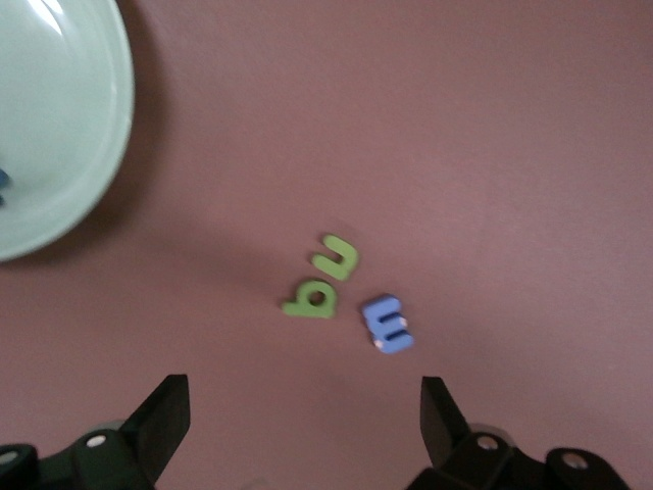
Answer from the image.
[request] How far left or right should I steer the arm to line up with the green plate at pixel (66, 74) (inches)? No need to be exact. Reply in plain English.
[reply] Roughly 5 in to the left.
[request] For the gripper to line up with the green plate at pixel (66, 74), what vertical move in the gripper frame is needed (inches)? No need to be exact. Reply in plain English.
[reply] 6 in up in the wrist view.
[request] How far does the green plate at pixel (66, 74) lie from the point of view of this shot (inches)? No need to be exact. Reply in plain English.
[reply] Approximately 8 in.
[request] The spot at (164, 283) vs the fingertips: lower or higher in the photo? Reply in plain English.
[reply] The spot at (164, 283) is higher in the photo.
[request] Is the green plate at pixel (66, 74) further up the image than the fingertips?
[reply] Yes.
